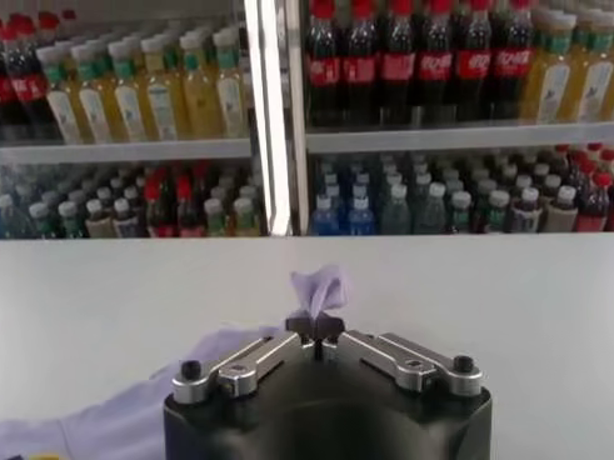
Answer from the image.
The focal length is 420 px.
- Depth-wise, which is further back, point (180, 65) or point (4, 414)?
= point (180, 65)
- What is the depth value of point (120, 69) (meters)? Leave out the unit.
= 0.829
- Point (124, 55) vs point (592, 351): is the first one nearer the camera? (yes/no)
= No
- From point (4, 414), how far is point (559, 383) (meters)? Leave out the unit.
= 0.304
